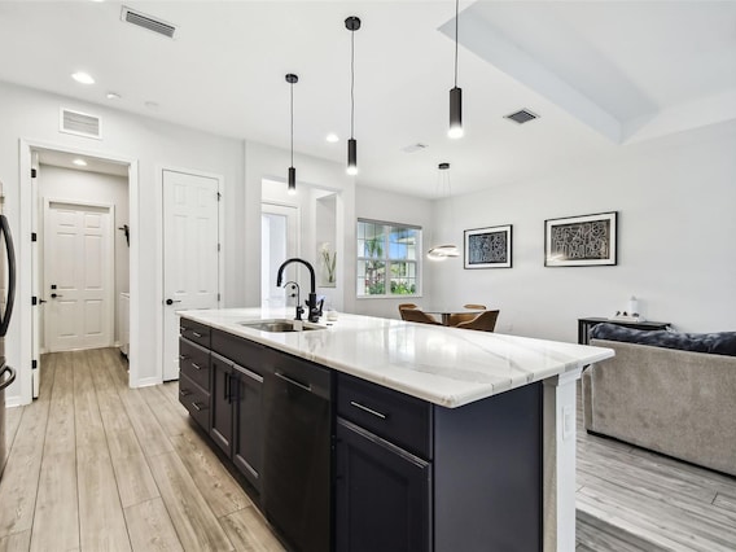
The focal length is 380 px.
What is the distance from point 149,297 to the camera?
4.07 m

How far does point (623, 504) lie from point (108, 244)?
22.7 ft

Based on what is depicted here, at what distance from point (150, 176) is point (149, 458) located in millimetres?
2960

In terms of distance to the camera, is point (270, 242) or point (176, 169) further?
point (270, 242)

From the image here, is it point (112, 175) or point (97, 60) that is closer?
point (97, 60)

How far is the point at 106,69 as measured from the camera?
317 cm

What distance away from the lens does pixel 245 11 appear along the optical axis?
2488 mm

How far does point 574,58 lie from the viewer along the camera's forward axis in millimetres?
3334

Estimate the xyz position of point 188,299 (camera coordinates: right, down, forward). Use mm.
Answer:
(-2040, 273, 4289)

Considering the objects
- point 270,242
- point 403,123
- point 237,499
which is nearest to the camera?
point 237,499

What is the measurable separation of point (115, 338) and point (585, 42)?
23.5 feet

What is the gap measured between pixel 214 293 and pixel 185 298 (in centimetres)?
32

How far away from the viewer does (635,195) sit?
5.07 m

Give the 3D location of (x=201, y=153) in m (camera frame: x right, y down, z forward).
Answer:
(-1.96, -1.44, 4.43)

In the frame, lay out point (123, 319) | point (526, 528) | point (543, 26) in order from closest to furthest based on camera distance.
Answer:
point (526, 528) → point (543, 26) → point (123, 319)

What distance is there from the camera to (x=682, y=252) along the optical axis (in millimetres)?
4672

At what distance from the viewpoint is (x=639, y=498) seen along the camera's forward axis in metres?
2.03

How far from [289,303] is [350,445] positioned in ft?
16.9

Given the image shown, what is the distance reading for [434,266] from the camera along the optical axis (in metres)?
7.87

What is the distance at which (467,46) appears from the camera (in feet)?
9.02

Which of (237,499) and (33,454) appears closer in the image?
(237,499)

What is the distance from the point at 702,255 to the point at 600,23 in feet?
10.7

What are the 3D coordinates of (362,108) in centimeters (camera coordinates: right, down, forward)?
(-6, -169, 380)
